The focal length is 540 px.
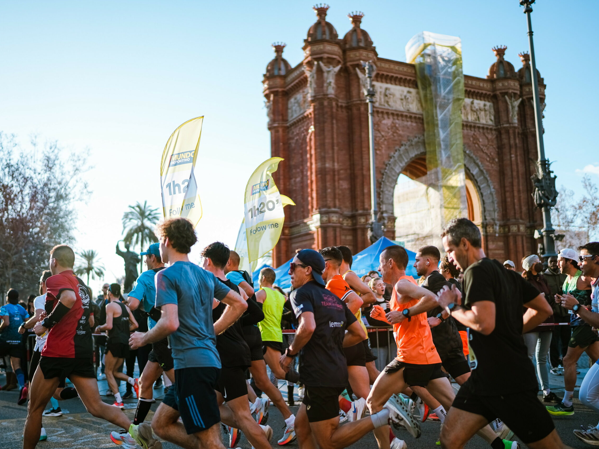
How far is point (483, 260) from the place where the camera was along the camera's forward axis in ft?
12.0

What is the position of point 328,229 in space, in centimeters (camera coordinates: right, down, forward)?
(159, 26, 2949)

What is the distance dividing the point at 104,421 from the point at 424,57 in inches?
1235

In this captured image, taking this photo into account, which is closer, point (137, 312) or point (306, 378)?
point (306, 378)

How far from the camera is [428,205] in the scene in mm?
35156

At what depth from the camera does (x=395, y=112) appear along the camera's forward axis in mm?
32837

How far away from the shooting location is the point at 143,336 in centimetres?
381

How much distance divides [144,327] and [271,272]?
236cm

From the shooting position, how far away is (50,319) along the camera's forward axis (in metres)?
5.32

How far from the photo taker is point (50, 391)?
527cm

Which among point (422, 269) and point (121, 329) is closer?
point (422, 269)

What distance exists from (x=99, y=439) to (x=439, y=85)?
1233 inches

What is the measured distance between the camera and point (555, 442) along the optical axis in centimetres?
349

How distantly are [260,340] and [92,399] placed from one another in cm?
219

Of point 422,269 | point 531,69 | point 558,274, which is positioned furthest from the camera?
point 531,69

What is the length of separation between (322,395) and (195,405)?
1.07 m

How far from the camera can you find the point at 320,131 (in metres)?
30.1

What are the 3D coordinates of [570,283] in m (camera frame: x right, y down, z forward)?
(4.24, 0.93, 8.60)

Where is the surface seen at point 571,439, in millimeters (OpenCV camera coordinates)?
(3089, 2447, 6237)

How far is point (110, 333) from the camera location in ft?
35.0

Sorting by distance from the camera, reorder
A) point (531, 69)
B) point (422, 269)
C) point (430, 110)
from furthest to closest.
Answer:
1. point (430, 110)
2. point (531, 69)
3. point (422, 269)

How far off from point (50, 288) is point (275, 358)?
3698 mm

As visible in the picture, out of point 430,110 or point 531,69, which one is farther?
point 430,110
